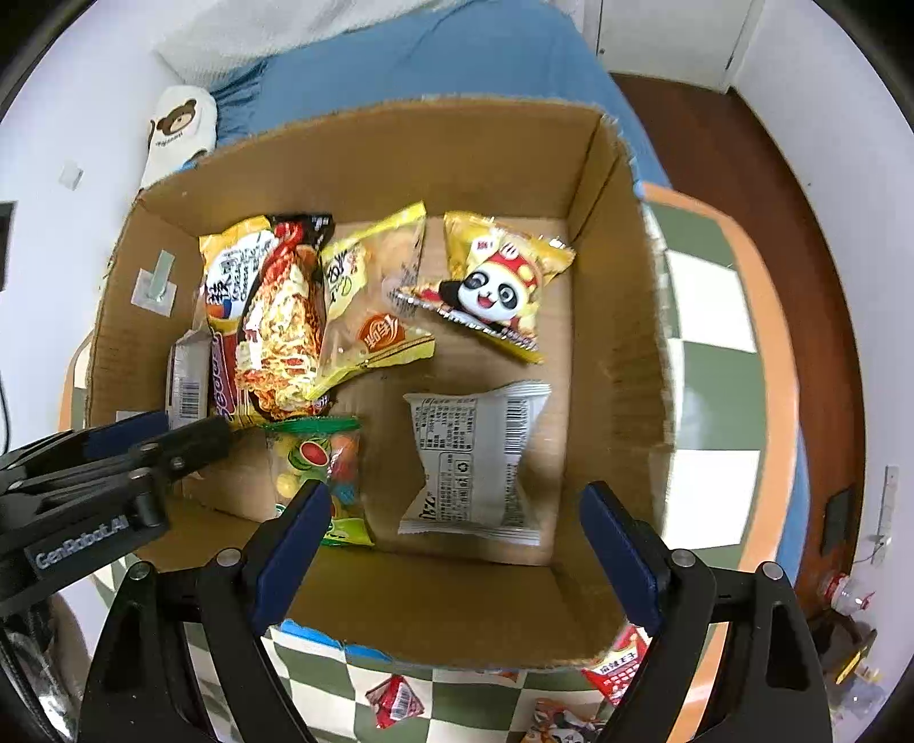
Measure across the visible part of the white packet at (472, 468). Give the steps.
Actual size ≈ 8.0 cm
Edge pixels: (468, 535), (477, 393)
Size in the image = √((477 - 468)² + (535 - 393)²) = 142 px
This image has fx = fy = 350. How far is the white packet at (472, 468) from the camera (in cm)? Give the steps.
Depth = focal length · actual size / size in the image = 350 · 8.0 / 142 = 19.7 cm
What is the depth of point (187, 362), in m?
0.201
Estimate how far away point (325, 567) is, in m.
0.175
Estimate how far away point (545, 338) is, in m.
0.213
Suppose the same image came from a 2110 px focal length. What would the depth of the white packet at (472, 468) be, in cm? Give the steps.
Depth = focal length · actual size / size in the image = 2110 · 8.0 / 142 = 118.9 cm
